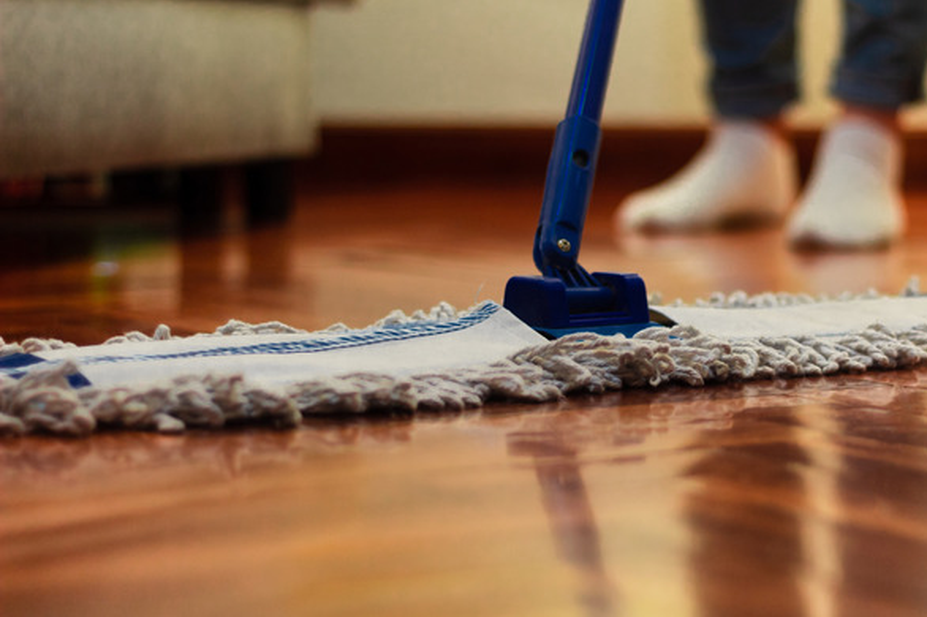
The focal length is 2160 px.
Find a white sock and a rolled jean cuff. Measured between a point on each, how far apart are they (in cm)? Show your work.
White sock: at (720, 184), depth ≈ 252.4 cm
Rolled jean cuff: at (877, 89), depth ≈ 235.7 cm
Difference across the image ≈ 19.0 cm
Depth difference = 252.4 − 235.7 = 16.7 cm
Distance = √(difference across the image² + depth difference²) = √(19.0² + 16.7²) = 25.3 cm
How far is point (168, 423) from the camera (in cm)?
140.2
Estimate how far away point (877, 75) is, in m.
2.346
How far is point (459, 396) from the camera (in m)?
1.459
